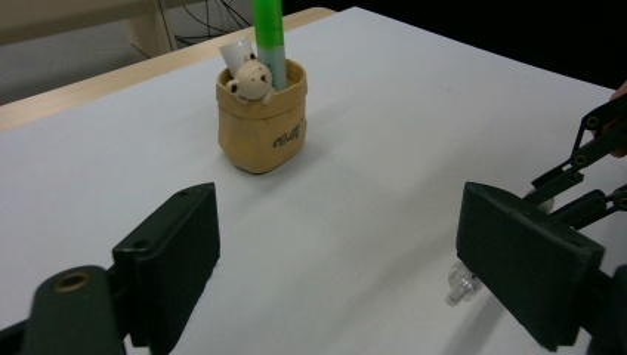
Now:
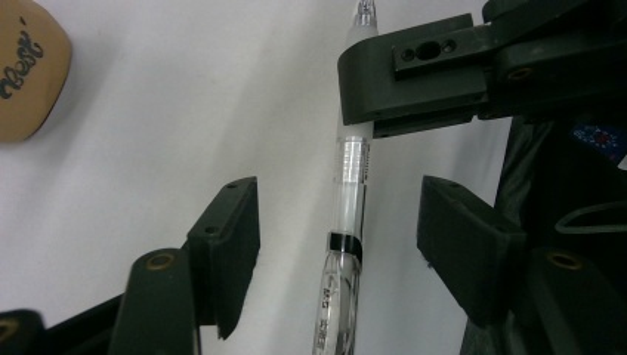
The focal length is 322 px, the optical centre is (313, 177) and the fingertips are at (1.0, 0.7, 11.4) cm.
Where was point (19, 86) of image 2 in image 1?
[281, 144]
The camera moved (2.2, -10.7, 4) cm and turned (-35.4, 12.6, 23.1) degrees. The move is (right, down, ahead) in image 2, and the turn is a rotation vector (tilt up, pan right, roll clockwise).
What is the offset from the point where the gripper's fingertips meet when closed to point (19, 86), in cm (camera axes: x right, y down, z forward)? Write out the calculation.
In image 1: (281, 144)
Lens distortion: small
Corrected for the turn = (281, 144) rotated by (35.4, -12.6, -23.1) degrees = (119, -67)
Parallax in y = -67 - 86 = -153 px
Pixels from centre = -67 - 177 = -244 px
Depth = (focal length * move down - pixels from centre * move ahead) / parallax = (322 * (-10.7) - (-244) * 4) / (-153) = (-3445.4 - (-976)) / (-153) = -2469.4 / (-153) = 16.1 cm
Right of the camera = (x - centre x) * depth / focal length = (19 - 313) * 16.1 / 322 = -14.7 cm
Down from the camera = (y - centre y) * depth / focal length = (86 - 177) * 16.1 / 322 = -4.6 cm
Offset = (right, down, depth) - fingertips = (-14.7, -4.6, 16.1) - (1.0, 0.7, 11.4) = (-15.7, -5.3, 4.7) cm
Is that point where the fingertips would close? no
